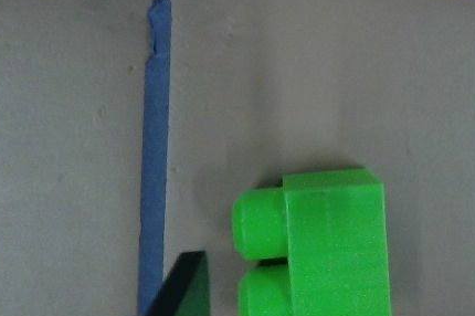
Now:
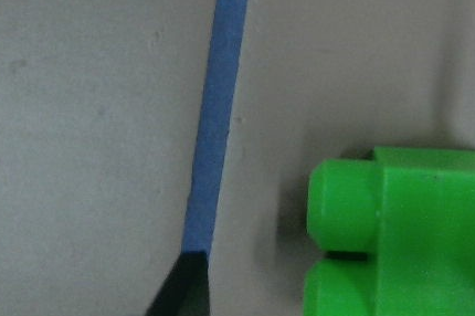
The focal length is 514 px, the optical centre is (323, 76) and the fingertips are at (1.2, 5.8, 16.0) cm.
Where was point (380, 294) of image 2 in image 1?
[293, 287]
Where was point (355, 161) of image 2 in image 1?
[264, 190]
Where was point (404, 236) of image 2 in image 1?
[305, 241]
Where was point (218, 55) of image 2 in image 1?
[151, 121]
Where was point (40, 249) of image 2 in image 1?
[20, 296]
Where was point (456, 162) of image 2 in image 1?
[336, 180]
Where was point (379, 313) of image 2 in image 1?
[294, 301]
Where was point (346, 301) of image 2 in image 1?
[270, 297]
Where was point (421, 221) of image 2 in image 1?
[316, 227]
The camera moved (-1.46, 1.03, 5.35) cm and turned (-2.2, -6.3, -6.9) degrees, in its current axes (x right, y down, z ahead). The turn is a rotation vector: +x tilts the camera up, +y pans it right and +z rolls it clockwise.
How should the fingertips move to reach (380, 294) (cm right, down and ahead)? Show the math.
Match in image 1: (293, 287)
Lens distortion: small
Without the rotation = (293, 287) rotated by (2.2, 6.3, 6.9) degrees = (326, 262)
Shift in x = 326 - 380 = -54 px
Pixels from centre = 326 - 323 = 3 px
Depth = (focal length × move right - pixels from centre × move ahead) / shift = (514 × (-1.46) - 3 × 5.35) / (-54) = (-750.44 - 16.05) / (-54) = -766.49 / (-54) = 14.2 cm
Right of the camera = (x - centre x) × depth / focal length = (380 - 323) × 14.2 / 514 = 1.6 cm
Down from the camera = (y - centre y) × depth / focal length = (294 - 76) × 14.2 / 514 = 6.0 cm
Offset = (right, down, depth) - fingertips = (1.6, 6.0, 14.2) - (1.2, 5.8, 16.0) = (0.4, 0.2, -1.8) cm
If I closed now, would that point be between the fingertips? yes
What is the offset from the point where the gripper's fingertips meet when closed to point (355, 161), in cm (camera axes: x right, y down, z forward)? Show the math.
Match in image 1: (264, 190)
Lens distortion: small
Without the rotation = (264, 190) rotated by (2.2, 6.3, 6.9) degrees = (309, 164)
Shift in x = 309 - 355 = -46 px
Pixels from centre = 309 - 323 = -14 px
Depth = (focal length × move right - pixels from centre × move ahead) / shift = (514 × (-1.46) - (-14) × 5.35) / (-46) = (-750.44 - (-74.9)) / (-46) = -675.54 / (-46) = 14.7 cm
Right of the camera = (x - centre x) × depth / focal length = (355 - 323) × 14.7 / 514 = 0.9 cm
Down from the camera = (y - centre y) × depth / focal length = (161 - 76) × 14.7 / 514 = 2.4 cm
Offset = (right, down, depth) - fingertips = (0.9, 2.4, 14.7) - (1.2, 5.8, 16.0) = (-0.3, -3.4, -1.3) cm
If I closed now, would that point be between the fingertips? no
